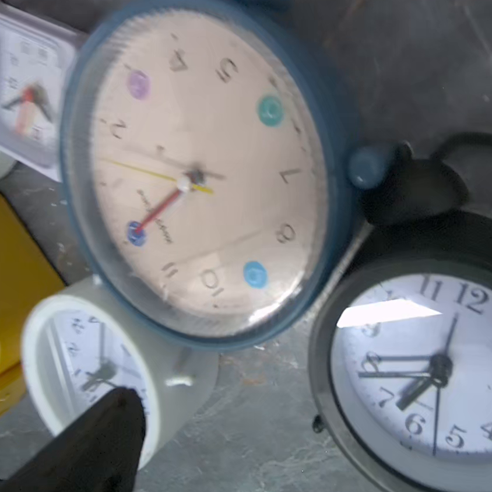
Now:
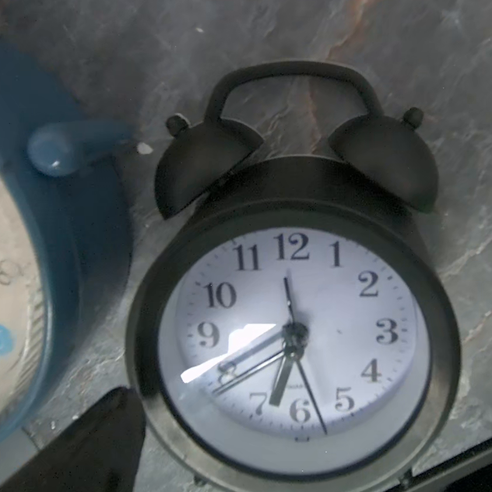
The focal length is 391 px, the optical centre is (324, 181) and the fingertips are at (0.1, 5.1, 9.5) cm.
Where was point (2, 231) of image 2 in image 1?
[295, 205]
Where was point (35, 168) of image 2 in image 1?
[348, 177]
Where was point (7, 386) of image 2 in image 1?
[248, 311]
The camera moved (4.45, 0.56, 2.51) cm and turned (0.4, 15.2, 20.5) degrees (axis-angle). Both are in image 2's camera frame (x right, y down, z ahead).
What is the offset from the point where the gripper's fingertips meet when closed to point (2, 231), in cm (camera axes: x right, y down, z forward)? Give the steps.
Match in image 1: (295, 205)
Lens distortion: small
With the camera's turn undone = (295, 205) rotated by (-0.4, -15.2, -20.5) degrees = (200, 237)
Parallax in x = 200 - 2 = 198 px
Pixels from centre = 200 - 324 = -124 px
Depth = (focal length · move right - pixels from centre · move ahead) / parallax = (391 · 4.45 - (-124) · 2.51) / 198 = (1739.95 - (-311.24)) / 198 = 2051.19 / 198 = 10.4 cm
Right of the camera = (x - centre x) · depth / focal length = (2 - 324) · 10.4 / 391 = -8.6 cm
Down from the camera = (y - centre y) · depth / focal length = (231 - 181) · 10.4 / 391 = 1.3 cm
From the fingertips = (right, down, depth) - fingertips = (-8.6, 1.3, 10.4) - (0.1, 5.1, 9.5) = (-8.7, -3.8, 0.9) cm
If I closed now, would that point be between the fingertips? no
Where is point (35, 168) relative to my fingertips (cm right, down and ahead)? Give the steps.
Match in image 1: (348, 177)
Lens distortion: small
With the camera's turn undone = (348, 177) rotated by (-0.4, -15.2, -20.5) degrees = (243, 190)
Parallax in x = 243 - 35 = 208 px
Pixels from centre = 243 - 324 = -81 px
Depth = (focal length · move right - pixels from centre · move ahead) / parallax = (391 · 4.45 - (-81) · 2.51) / 208 = (1739.95 - (-203.31)) / 208 = 1943.26 / 208 = 9.3 cm
Right of the camera = (x - centre x) · depth / focal length = (35 - 324) · 9.3 / 391 = -6.9 cm
Down from the camera = (y - centre y) · depth / focal length = (168 - 181) · 9.3 / 391 = -0.3 cm
From the fingertips = (right, down, depth) - fingertips = (-6.9, -0.3, 9.3) - (0.1, 5.1, 9.5) = (-7.0, -5.4, -0.2) cm
If I closed now, would that point be between the fingertips? no
